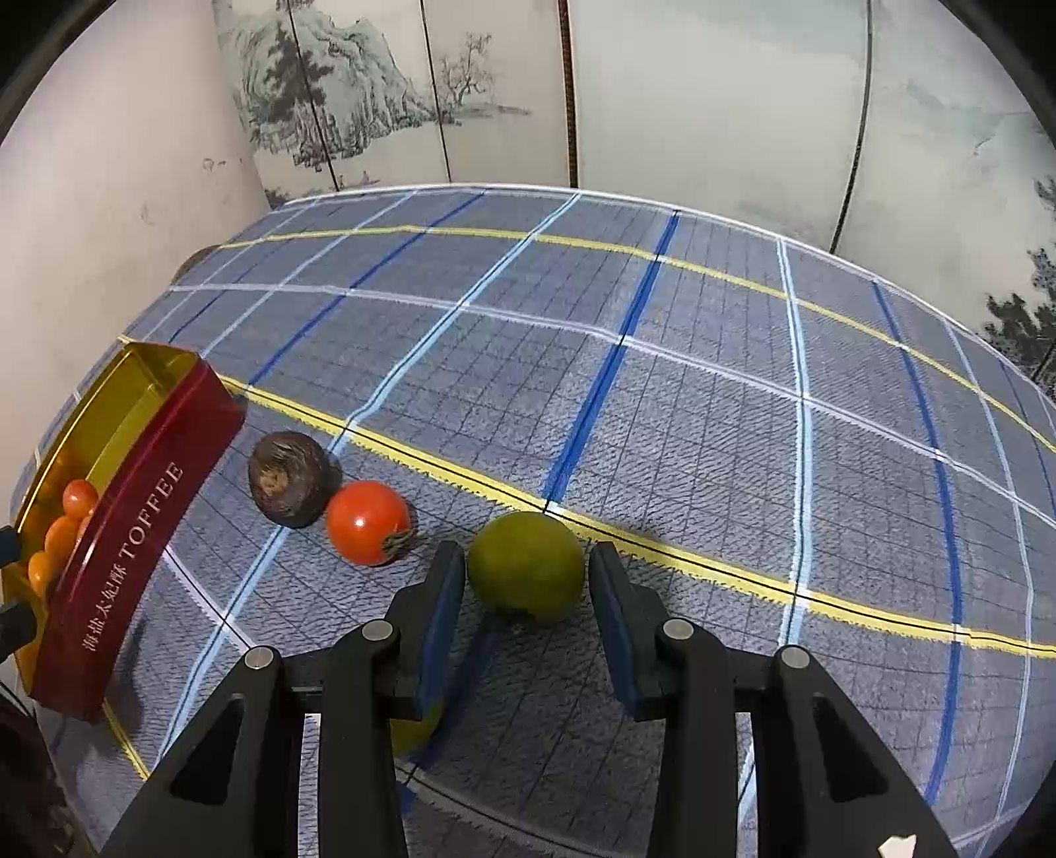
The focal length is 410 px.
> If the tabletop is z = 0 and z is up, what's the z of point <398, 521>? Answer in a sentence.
Relative to the tabletop, the height of point <398, 521> is 1.9 cm.
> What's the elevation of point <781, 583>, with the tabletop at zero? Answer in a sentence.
Relative to the tabletop, the height of point <781, 583> is 0.0 cm.
